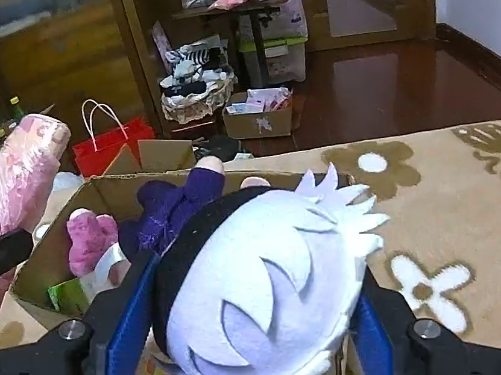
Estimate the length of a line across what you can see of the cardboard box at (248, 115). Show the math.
Physical span ≈ 24.0 cm
Opposite edges: (222, 115), (292, 115)
Span in pixels = 292 - 222 = 70 px
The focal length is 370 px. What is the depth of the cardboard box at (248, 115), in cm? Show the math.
Depth = focal length · physical span / span in pixels = 370 · 24.0 / 70 = 126.9 cm
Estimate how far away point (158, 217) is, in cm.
13.5
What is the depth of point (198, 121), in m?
1.320
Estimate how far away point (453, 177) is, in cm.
37.7
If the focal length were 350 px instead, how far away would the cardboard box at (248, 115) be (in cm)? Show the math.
Depth = focal length · physical span / span in pixels = 350 · 24.0 / 70 = 120.0 cm
